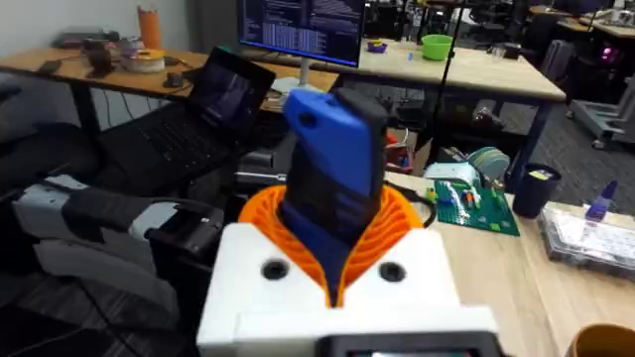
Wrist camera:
Given point (451,187) and point (184,55), the farther one from the lens is point (184,55).
Comparing how far point (201,107) and point (45,15) are from the camera, the farther is point (45,15).
Point (451,187) and point (201,107) are 74 cm apart.
Point (561,100) has a depth from the camera of 228 cm.
Measured from the camera, the farther of point (364,75) and point (110,155) is point (364,75).
distance from point (561,100) to point (45,15) is roughly 309 cm
distance from point (364,75) to point (184,55) is roughly 112 cm
